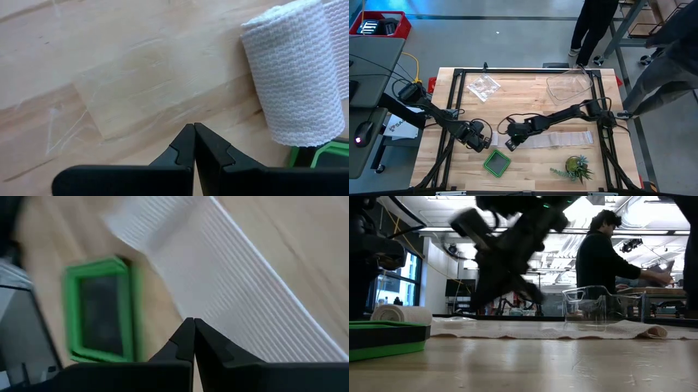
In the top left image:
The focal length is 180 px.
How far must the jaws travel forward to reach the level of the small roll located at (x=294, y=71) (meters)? 0.007 m
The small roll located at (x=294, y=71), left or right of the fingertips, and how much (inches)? right by 2.4 in
